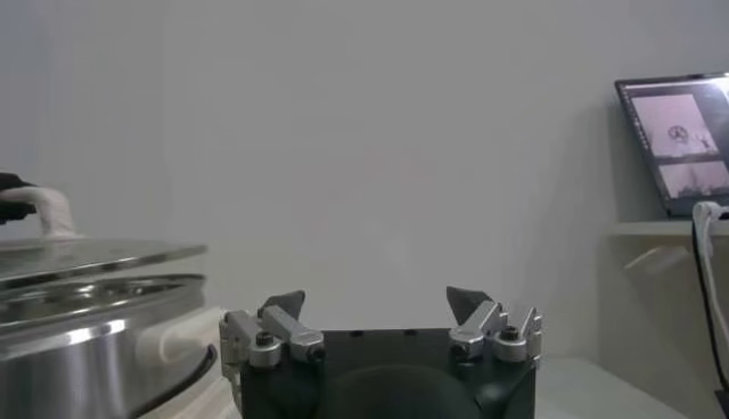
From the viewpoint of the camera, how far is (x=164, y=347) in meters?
0.242

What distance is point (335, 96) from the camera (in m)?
0.602

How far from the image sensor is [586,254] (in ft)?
2.011

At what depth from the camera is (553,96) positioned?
61.3cm

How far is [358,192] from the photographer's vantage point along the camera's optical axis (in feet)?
1.979

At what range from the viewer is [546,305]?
610 millimetres

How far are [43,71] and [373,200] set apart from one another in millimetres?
577

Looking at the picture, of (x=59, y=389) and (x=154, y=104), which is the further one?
(x=154, y=104)

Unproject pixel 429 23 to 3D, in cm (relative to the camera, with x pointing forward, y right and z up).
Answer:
(60.5, 10.2, 31.2)

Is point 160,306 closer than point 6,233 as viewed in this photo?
Yes

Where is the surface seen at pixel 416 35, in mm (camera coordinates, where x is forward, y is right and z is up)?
(604, 80, 291)

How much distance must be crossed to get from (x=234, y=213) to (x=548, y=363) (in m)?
0.563

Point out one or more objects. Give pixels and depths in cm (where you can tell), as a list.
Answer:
- laptop (672,142): 57.0 cm
- steamer (91,347): 21.7 cm
- lid (103,256)

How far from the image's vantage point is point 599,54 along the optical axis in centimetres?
61.7

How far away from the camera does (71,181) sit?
23.77 inches

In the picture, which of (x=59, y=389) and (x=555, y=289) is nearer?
(x=59, y=389)

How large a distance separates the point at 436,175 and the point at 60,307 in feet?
1.644

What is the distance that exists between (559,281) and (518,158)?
0.212 m
